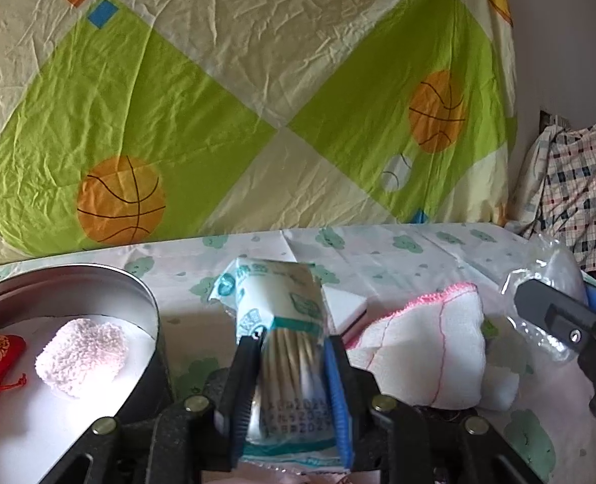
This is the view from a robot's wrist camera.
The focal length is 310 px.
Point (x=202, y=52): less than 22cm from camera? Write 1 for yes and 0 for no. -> 0
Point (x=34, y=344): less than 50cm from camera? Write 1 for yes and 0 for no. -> 1
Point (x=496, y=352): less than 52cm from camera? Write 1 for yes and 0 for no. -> 1
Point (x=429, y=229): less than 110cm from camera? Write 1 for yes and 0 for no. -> 1
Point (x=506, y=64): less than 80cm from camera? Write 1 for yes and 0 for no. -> 1
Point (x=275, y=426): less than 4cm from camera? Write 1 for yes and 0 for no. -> 0
